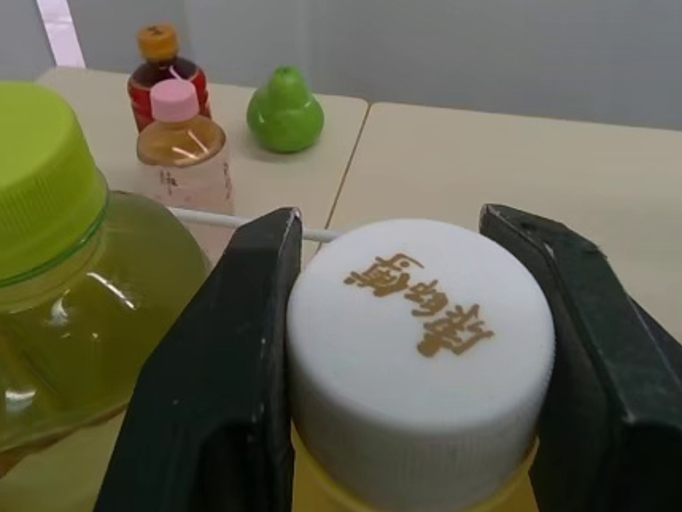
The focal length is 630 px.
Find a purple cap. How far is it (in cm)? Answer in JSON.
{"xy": [172, 97], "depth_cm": 40.0}
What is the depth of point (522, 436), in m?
0.067
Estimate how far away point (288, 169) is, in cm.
55.5
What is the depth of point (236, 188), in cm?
54.4
